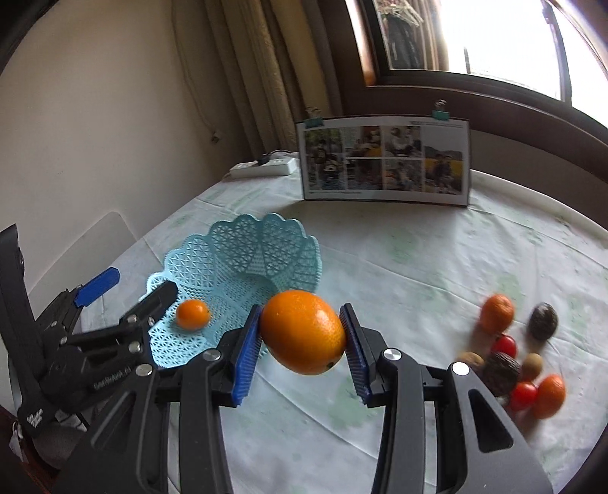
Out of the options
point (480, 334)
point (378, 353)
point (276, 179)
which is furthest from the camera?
point (276, 179)

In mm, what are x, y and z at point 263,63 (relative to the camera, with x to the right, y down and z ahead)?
(-130, -634, 595)

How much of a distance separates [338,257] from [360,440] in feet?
0.685

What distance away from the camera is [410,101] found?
56.3 centimetres

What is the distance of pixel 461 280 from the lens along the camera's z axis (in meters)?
0.215

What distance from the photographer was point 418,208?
0.329 m

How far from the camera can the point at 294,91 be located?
67.3cm

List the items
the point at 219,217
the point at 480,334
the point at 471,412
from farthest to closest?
1. the point at 219,217
2. the point at 480,334
3. the point at 471,412

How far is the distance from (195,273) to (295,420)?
0.222 metres

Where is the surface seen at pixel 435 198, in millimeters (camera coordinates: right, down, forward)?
(213, -85, 324)

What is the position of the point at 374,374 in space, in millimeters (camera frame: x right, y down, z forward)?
(24, 41, 68)

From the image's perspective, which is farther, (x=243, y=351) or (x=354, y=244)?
(x=354, y=244)

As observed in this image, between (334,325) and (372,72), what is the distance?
0.872 metres

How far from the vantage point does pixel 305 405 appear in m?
0.163

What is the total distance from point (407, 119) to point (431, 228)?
17.2 centimetres

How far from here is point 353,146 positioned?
0.345m

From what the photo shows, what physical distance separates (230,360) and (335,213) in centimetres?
31.8

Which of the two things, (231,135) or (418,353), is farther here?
(231,135)

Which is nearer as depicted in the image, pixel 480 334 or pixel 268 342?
pixel 268 342

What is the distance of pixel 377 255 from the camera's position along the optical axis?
27.6 centimetres

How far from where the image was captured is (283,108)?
0.694m

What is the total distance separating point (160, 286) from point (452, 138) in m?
0.406

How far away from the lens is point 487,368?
0.120m
